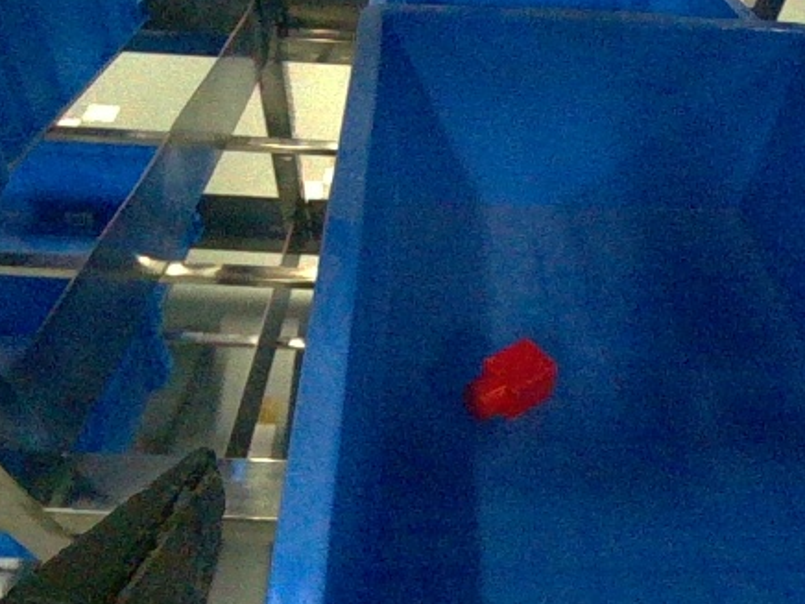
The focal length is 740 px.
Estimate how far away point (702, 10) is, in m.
0.730
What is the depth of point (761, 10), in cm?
92.5
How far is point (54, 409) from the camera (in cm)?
45.2
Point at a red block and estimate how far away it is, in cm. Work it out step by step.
Position in the image: (514, 375)
Endpoints: (465, 405), (554, 360)
Apparent size = √((554 − 465)² + (405 − 360)²) = 100 px
Actual size ≈ 6.4 cm
Depth = focal length × actual size ÷ apparent size = 740 × 6.4 ÷ 100 = 47.4 cm
